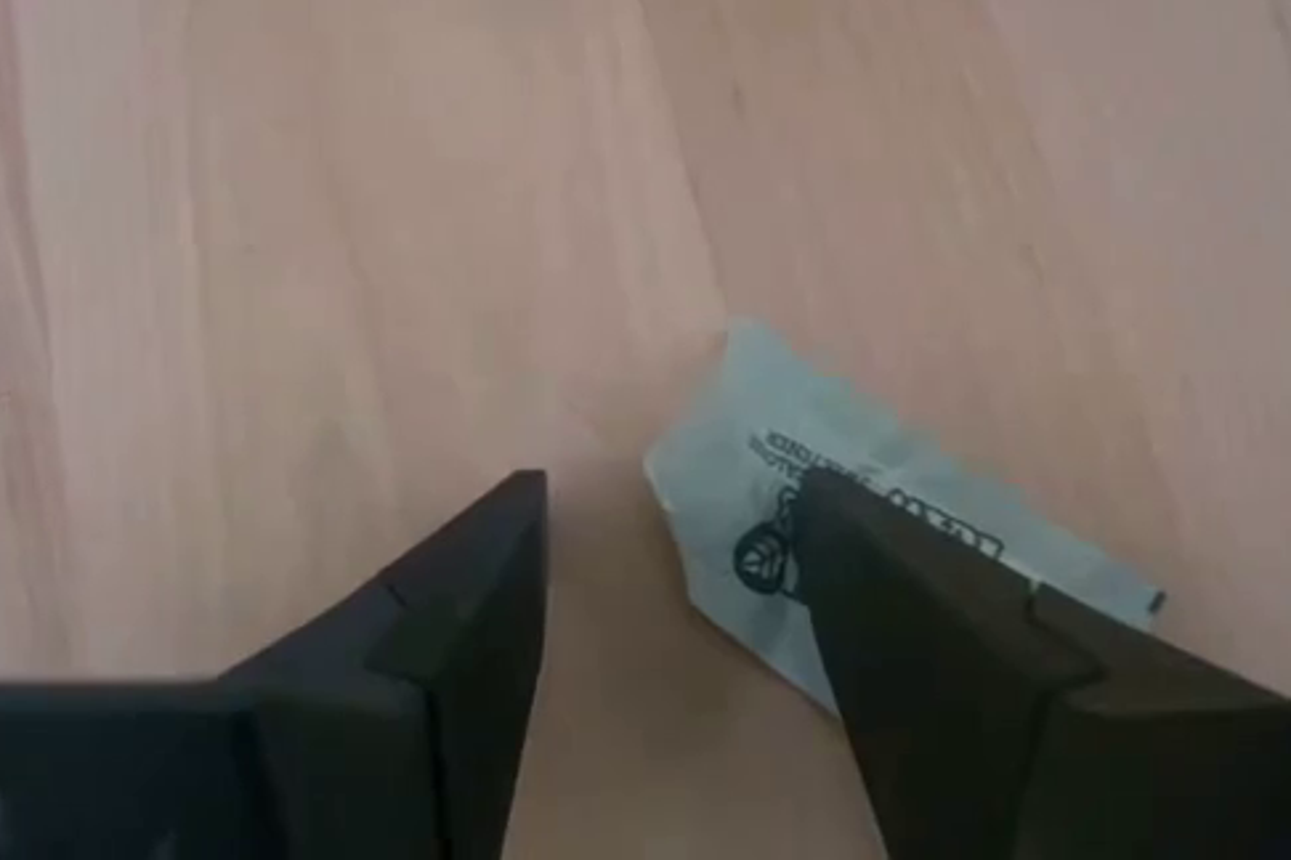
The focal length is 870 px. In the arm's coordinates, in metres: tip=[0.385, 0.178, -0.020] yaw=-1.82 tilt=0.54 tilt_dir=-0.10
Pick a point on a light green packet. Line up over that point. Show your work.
Light green packet: pixel (856, 433)
Going straight down, the gripper lands at: (686, 528)
Offset right in the picture: about 0.020 m
Offset up in the picture: about 0.011 m
Picture right, in the arm's axes = (cos(yaw), sin(yaw)) = (cos(-1.82), sin(-1.82)) = (-0.247, -0.969)
Picture up, in the arm's axes = (-sin(yaw), cos(yaw)) = (0.969, -0.247)
Move = offset right * picture right + offset up * picture up = 0.020 * (-0.247, -0.969) + 0.011 * (0.969, -0.247) = (0.006, -0.022) m
New position = tip + move = (0.385, 0.178) + (0.006, -0.022) = (0.391, 0.156) m
Length of the move = sqrt(0.006^2 + (-0.022)^2) = 0.023 m
Lined up already (within 0.02 m)? 0.023 >= 0.02, so no
